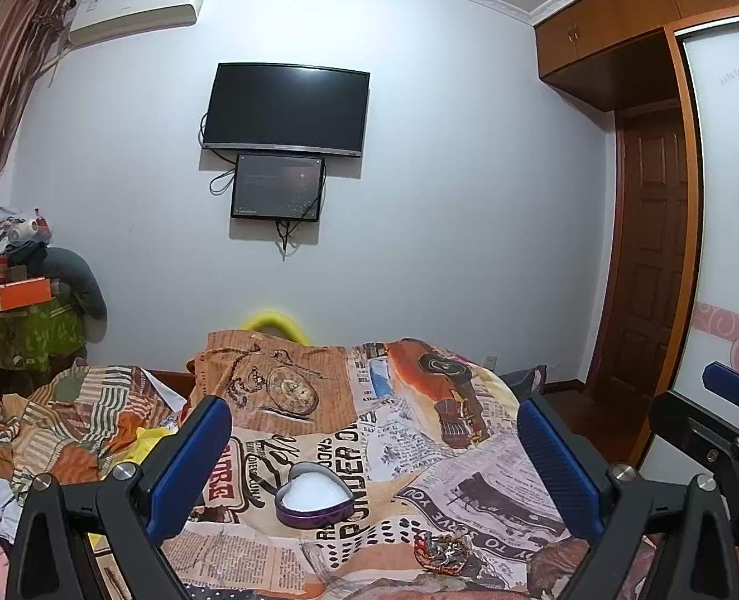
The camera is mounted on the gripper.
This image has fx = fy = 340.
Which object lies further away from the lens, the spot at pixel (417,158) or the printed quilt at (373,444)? The spot at pixel (417,158)
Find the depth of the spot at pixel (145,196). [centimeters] 133.4cm
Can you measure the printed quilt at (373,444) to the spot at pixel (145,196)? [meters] 1.530m
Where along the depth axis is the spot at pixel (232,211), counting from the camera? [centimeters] 139.2cm
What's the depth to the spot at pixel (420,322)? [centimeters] 177.0cm
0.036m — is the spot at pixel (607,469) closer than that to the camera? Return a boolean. False
